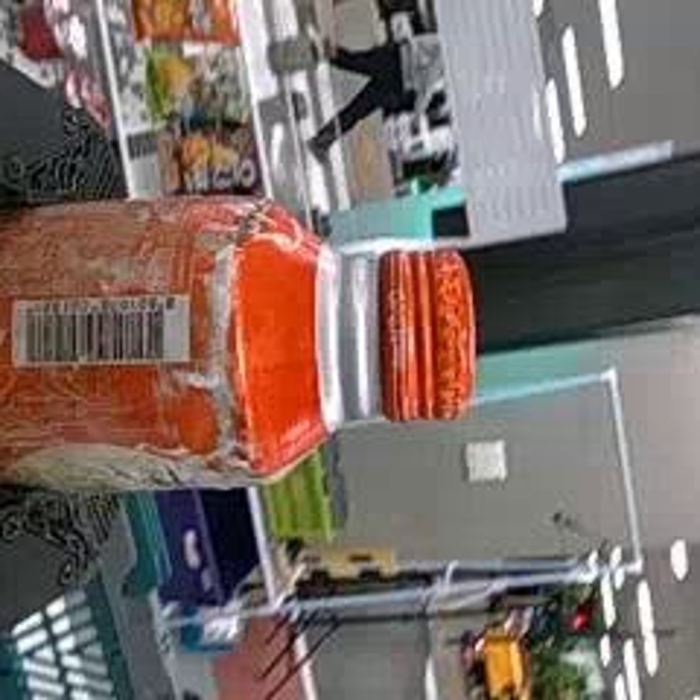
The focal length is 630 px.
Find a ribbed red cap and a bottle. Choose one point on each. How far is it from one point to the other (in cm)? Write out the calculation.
Ribbed red cap: at (427, 284), depth ≈ 13.3 cm
Bottle: at (109, 345), depth ≈ 12.1 cm
Offset in the image plane ≈ 6.4 cm
Depth offset = 13.3 − 12.1 = 1.2 cm
Distance = √(offset in the image plane² + depth offset²) = √(6.4² + 1.2²) = 6.5 cm
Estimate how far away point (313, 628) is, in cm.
322.2
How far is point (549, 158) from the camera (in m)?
1.289
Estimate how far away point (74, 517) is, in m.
0.145
